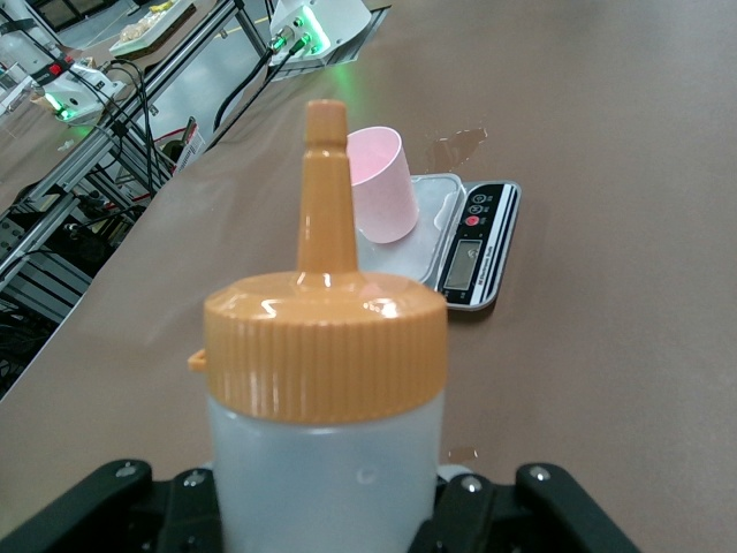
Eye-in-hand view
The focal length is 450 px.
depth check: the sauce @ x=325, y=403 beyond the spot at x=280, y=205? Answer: No.
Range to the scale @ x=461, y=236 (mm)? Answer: 408 mm.
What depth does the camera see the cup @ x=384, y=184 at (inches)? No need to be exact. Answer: 14 in.
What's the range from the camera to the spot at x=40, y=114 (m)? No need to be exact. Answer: 1.57 m.
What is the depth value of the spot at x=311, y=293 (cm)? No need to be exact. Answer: 8 cm.
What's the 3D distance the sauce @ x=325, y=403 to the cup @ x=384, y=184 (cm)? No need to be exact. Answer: 30 cm.
